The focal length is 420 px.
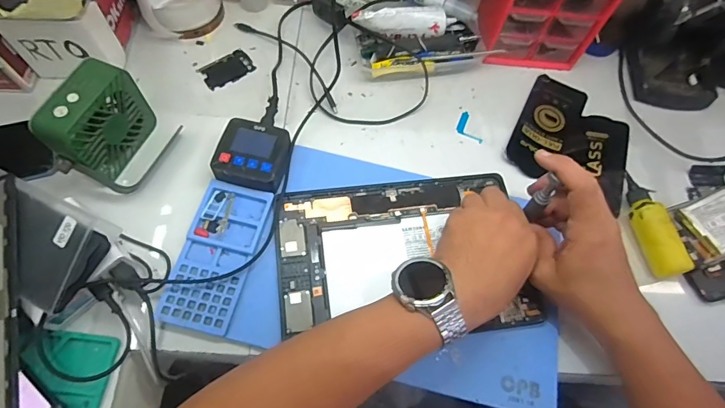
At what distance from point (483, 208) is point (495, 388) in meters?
0.17

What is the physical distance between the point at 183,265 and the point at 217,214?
6.0 centimetres

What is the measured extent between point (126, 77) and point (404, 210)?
314 millimetres

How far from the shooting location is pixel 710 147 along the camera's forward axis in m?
0.54

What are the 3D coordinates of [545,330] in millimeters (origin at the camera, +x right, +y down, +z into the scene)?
(180, 125, 413)

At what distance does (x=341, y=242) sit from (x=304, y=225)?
1.66 inches

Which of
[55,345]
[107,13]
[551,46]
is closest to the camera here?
[55,345]

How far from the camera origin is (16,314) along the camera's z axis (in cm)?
35.3

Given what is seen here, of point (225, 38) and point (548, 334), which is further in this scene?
point (225, 38)

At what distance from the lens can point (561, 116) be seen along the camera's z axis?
1.757 feet

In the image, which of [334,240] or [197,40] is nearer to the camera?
[334,240]

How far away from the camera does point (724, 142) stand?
0.54 metres

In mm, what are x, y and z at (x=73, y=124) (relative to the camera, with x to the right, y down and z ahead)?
(-263, -72, 382)

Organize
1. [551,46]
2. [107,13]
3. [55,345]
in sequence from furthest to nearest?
[551,46] → [107,13] → [55,345]

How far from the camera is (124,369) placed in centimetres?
39.0

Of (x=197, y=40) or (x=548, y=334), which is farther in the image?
(x=197, y=40)

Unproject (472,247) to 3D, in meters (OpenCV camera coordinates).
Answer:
(0.092, 0.036, 0.353)

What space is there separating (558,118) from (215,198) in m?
0.43

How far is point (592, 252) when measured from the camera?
350mm

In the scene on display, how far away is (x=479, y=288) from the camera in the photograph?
1.112 ft

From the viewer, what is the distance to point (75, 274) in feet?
1.16

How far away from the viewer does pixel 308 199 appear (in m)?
0.45

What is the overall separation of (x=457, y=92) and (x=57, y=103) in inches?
17.03
